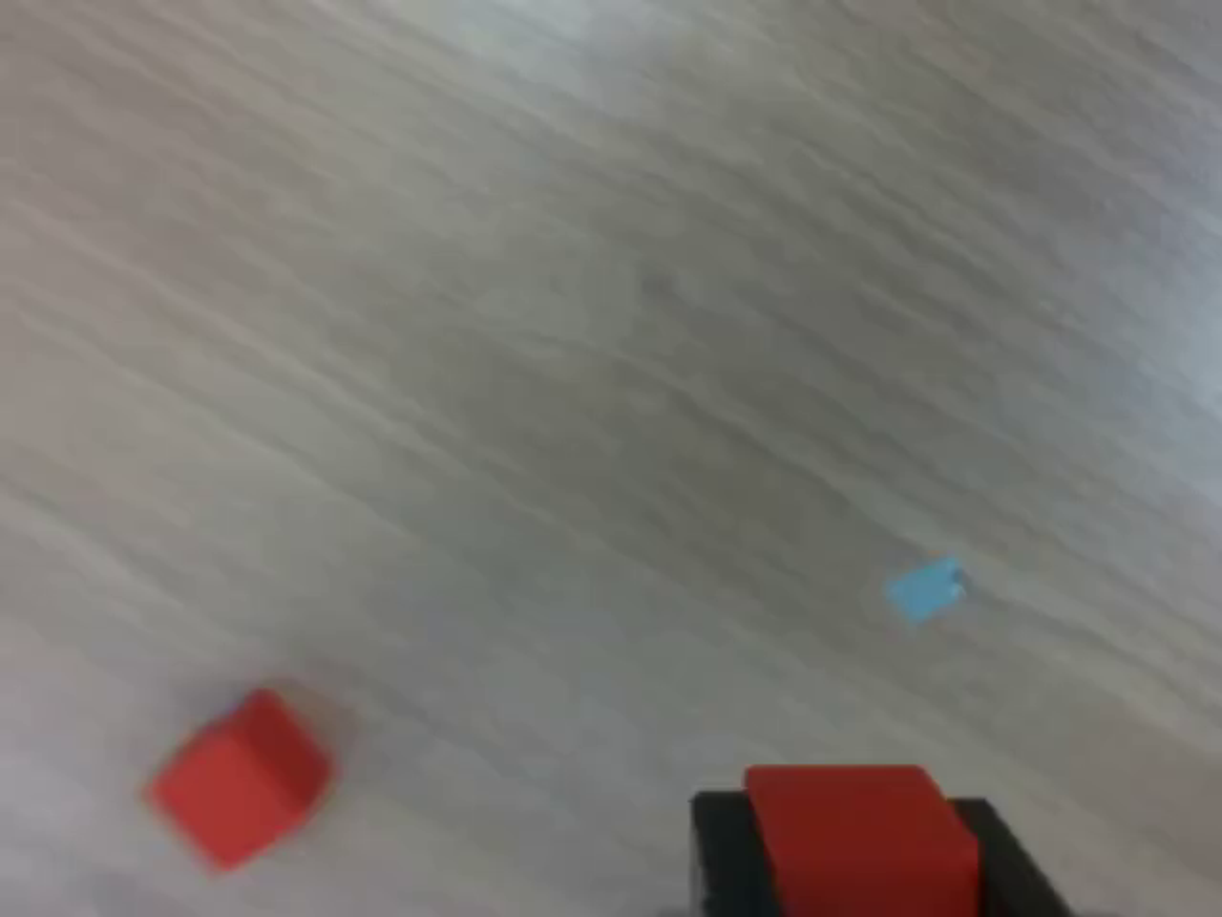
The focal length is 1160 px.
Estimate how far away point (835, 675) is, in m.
0.26
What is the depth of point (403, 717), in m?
0.27
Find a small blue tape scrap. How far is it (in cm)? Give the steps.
Location: (925, 591)
Opposite edges: (895, 607), (963, 572)
Size in the image = sqrt((963 - 895)^2 + (607 - 572)^2) = 76 px
Physical size ≈ 1.6 cm
Distance = focal length * physical size / size in the image = 1160 * 1.6 / 76 = 24.4 cm
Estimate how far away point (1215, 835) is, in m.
0.27
